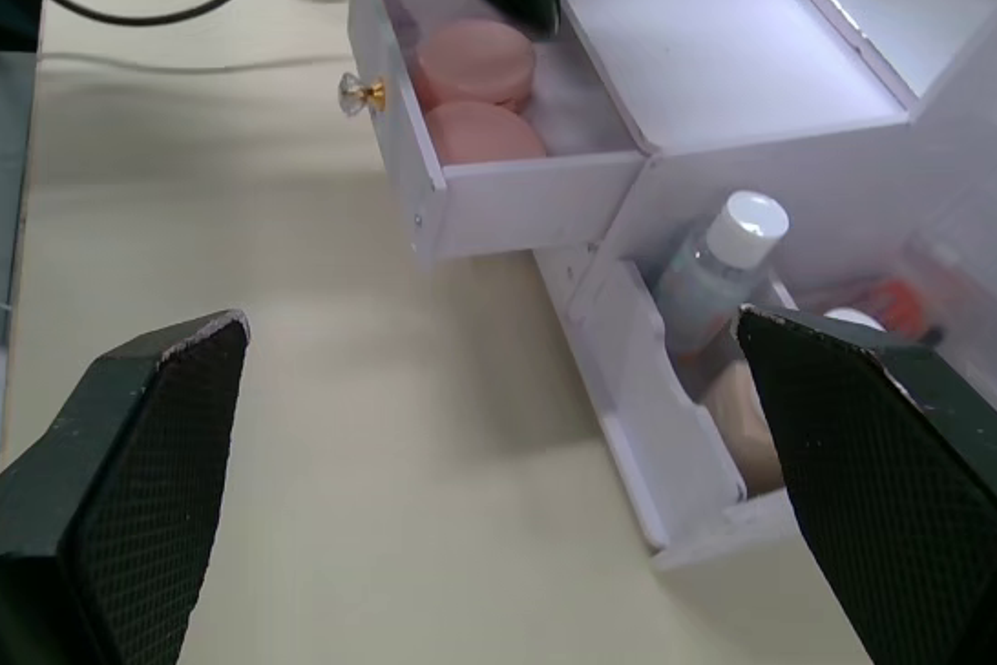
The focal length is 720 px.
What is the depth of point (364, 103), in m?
0.31
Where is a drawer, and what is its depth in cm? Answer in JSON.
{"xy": [557, 200], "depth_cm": 26.6}
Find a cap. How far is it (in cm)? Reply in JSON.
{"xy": [751, 225], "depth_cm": 25.1}
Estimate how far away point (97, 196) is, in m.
0.38
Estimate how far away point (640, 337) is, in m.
0.29
